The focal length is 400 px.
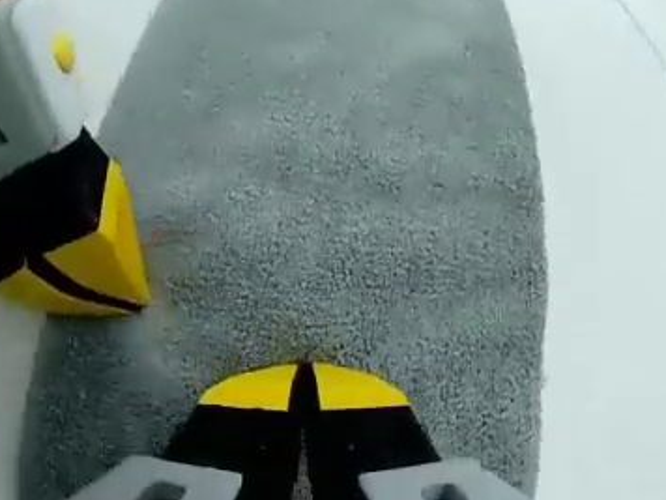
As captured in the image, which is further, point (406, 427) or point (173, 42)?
point (173, 42)

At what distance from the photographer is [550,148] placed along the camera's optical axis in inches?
7.11

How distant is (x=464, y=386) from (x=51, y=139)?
0.14 meters

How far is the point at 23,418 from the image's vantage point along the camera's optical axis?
0.10 metres

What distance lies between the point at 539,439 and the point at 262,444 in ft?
0.39

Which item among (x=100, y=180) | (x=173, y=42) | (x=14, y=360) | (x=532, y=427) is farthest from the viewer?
(x=173, y=42)

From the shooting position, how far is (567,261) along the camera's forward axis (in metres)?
0.16

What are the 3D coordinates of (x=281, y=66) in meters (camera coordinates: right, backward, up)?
(-0.021, -0.156, 0.079)

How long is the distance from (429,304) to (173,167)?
0.10m

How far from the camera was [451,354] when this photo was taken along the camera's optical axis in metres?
0.13

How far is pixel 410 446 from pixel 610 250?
0.17 meters

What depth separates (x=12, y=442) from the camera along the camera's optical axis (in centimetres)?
9.9

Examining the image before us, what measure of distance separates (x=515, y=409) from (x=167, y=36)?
0.22 m

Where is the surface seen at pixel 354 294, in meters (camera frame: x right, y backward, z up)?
(0.008, -0.136, -0.016)

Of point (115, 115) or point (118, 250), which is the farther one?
point (115, 115)

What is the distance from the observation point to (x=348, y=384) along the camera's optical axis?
0.330 feet

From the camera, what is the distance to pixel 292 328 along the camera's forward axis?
129mm

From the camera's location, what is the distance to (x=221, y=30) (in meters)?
0.16

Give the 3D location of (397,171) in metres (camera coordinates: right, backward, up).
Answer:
(0.026, -0.152, 0.030)

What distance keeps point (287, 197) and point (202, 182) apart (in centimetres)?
3.1

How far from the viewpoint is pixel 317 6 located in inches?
6.68

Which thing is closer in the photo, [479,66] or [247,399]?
[247,399]

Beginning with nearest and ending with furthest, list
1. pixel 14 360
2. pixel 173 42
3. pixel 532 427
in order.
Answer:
1. pixel 14 360
2. pixel 532 427
3. pixel 173 42
